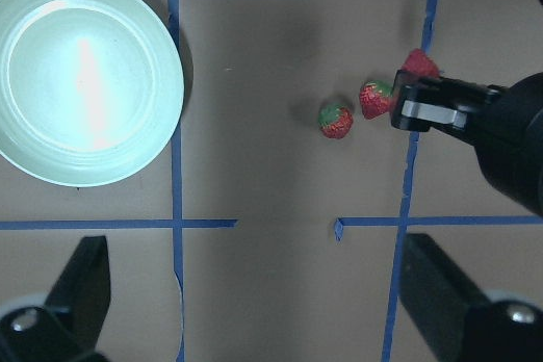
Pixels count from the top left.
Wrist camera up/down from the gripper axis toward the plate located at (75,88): up
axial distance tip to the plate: 30.9 cm
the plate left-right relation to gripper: left
